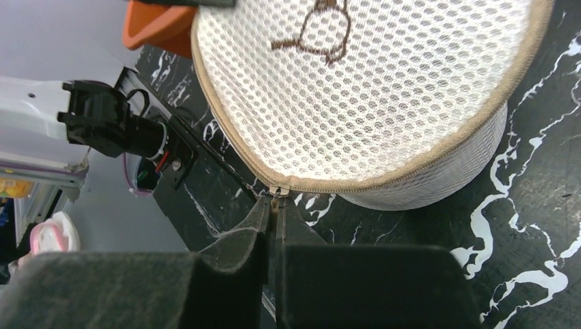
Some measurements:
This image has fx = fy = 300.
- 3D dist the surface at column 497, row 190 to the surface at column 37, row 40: 0.771 m
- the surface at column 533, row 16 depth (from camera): 0.097 m
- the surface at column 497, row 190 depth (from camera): 0.213 m
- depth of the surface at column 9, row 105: 0.344 m
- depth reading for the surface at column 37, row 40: 0.563 m
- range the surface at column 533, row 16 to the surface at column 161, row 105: 0.561 m
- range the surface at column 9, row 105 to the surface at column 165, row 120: 0.204 m
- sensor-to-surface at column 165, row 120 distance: 0.514 m
